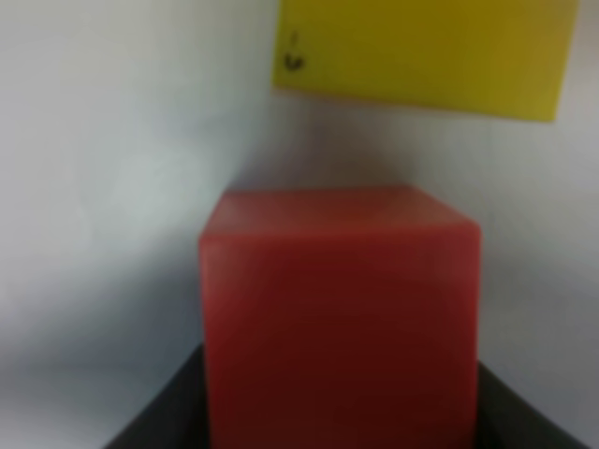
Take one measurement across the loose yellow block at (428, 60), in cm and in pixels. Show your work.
Actual span ≈ 3.7 cm
Edges: (273, 60), (566, 60)
Span in pixels = 566 − 273 = 293 px
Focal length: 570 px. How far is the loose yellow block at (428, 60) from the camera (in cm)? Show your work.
Distance from the camera = focal length × actual span ÷ span in pixels = 570 × 3.7 ÷ 293 = 7.2 cm
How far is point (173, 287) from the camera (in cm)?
11.4
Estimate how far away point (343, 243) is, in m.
0.085
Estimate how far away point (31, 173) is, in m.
0.108
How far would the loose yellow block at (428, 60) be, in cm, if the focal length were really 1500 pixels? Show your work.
Distance from the camera = focal length × actual span ÷ span in pixels = 1500 × 3.7 ÷ 293 = 18.9 cm
